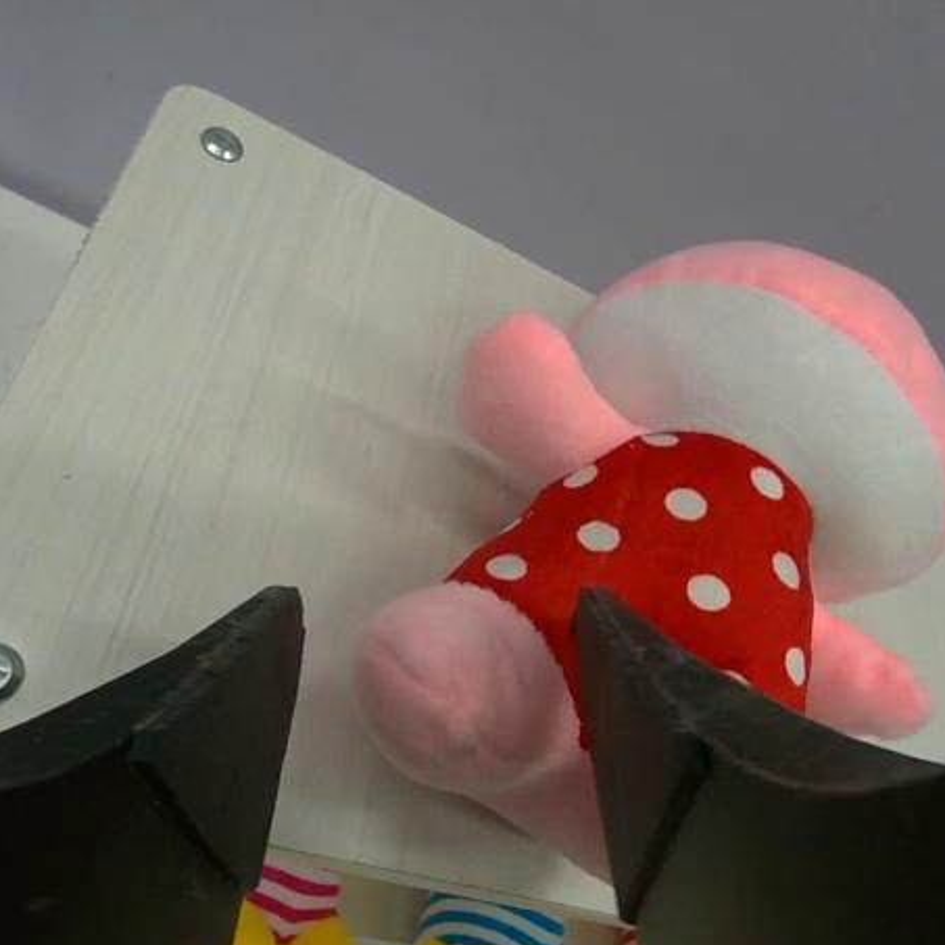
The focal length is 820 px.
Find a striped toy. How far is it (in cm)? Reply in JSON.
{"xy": [293, 939], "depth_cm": 36.6}
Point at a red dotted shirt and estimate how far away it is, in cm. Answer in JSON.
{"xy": [687, 526], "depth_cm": 16.4}
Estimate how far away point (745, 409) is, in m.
0.173
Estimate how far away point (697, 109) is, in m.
0.454
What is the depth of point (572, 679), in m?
0.149
